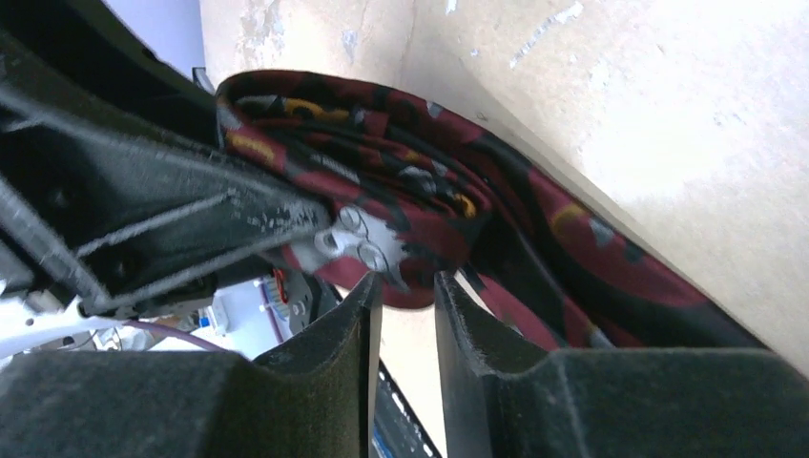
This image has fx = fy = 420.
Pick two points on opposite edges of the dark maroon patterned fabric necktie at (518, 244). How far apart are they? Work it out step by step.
Actual size: about 15.9 cm
Edges: (221, 131), (744, 330)
Size in the image = sqrt((744 - 221)^2 + (330 - 131)^2) = 560 px
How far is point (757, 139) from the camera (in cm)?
9.5
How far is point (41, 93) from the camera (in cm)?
10.8
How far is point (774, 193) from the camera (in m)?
0.094
